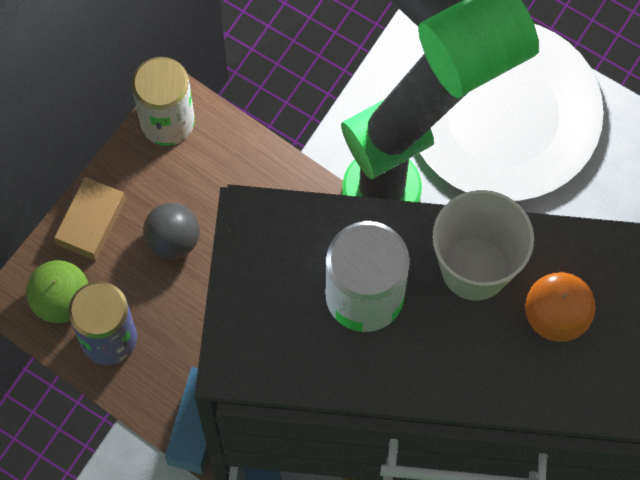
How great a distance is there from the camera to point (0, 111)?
7.631 ft

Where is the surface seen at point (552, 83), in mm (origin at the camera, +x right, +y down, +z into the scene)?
(284, -191, 2329)

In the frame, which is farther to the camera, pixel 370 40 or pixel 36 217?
pixel 370 40

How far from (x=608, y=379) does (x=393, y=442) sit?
0.689 ft

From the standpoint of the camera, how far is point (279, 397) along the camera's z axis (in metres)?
1.76

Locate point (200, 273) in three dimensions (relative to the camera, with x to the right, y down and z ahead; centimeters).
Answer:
(-14.1, 4.0, 225.2)

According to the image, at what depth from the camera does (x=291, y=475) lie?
6.805 ft

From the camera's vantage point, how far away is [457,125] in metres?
2.31

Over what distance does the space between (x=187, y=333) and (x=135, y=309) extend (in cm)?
6.8

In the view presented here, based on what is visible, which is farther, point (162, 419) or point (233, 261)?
point (162, 419)

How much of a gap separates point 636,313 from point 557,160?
0.53 metres

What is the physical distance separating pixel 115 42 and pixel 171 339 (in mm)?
523

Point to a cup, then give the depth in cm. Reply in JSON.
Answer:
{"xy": [481, 243], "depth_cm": 181.0}

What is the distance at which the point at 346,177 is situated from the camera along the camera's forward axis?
225.5cm

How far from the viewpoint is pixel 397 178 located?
2.16 meters

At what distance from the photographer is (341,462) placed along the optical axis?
193.0 centimetres

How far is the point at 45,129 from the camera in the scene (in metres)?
2.51

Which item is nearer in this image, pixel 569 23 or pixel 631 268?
pixel 631 268
